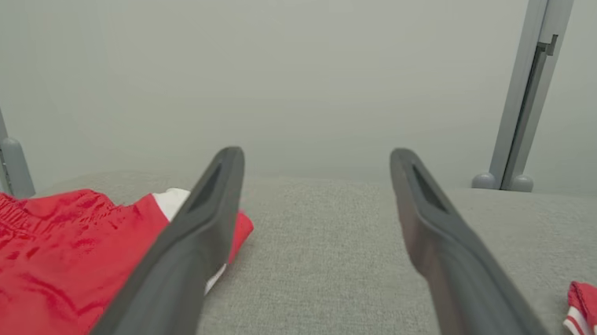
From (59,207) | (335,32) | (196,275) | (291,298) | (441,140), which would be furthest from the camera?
(441,140)

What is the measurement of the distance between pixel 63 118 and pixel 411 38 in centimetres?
71.3

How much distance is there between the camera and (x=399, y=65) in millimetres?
646

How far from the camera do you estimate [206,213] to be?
0.082 meters

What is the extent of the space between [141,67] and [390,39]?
0.464 m

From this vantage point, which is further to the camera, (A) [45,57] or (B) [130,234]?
(A) [45,57]

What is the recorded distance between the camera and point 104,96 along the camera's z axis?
77.5 cm

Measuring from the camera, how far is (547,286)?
0.939ft

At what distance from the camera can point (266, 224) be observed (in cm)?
37.0

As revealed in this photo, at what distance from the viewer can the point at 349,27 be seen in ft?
2.068

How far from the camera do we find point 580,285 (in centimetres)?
25.9

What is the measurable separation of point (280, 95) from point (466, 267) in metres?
0.661

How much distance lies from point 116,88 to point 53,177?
0.970 ft

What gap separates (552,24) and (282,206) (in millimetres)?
540

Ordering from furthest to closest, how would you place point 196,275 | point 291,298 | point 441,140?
point 441,140 > point 291,298 > point 196,275

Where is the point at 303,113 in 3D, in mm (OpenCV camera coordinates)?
(10, -102, 719)

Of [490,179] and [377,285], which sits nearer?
[377,285]

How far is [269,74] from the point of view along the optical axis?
69.4cm

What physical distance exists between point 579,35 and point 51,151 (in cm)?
105.3

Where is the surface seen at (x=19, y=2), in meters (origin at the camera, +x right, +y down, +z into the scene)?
(-0.518, -0.306, 0.710)

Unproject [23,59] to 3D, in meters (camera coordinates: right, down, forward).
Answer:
(-0.541, -0.214, 0.766)

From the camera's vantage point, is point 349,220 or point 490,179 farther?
point 490,179

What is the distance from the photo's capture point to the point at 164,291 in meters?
0.068
